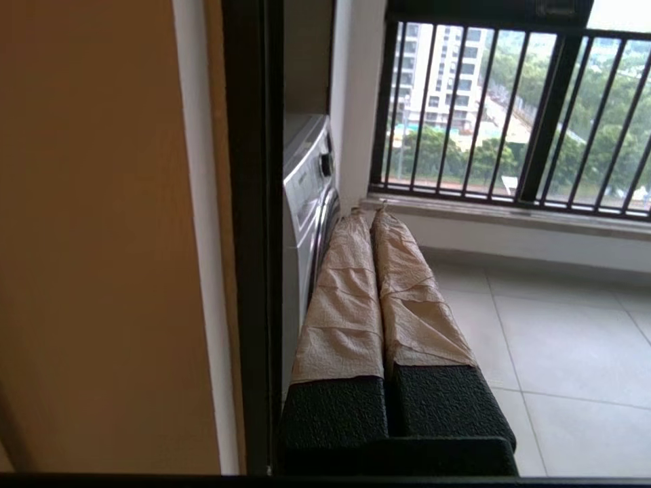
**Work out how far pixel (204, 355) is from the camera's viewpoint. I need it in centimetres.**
45 cm.

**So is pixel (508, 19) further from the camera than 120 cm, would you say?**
Yes.

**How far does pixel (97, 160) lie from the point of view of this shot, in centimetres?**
35 cm.

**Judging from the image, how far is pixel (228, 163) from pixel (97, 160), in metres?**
0.11 m.

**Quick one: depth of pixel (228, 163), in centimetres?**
42 cm.

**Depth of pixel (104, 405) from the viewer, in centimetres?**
51 cm.

